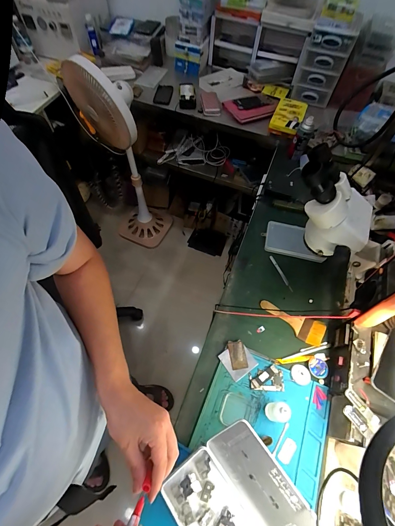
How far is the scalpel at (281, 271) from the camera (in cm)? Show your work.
Opposite edges: (270, 255), (292, 291)
Actual span ~ 12.0 cm
Apparent span = sqrt((292 - 270)**2 + (291 - 255)**2) = 42 px
Focal length ~ 260 px
Distance = focal length * actual span / apparent span = 260 * 12.0 / 42 = 74.3 cm
